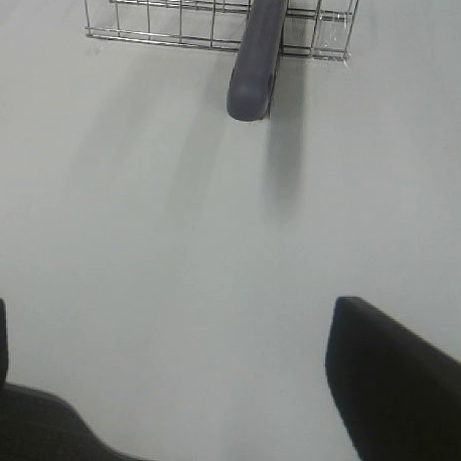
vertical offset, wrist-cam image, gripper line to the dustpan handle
Approximately 3.3 centimetres up.
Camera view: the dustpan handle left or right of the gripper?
That's right.
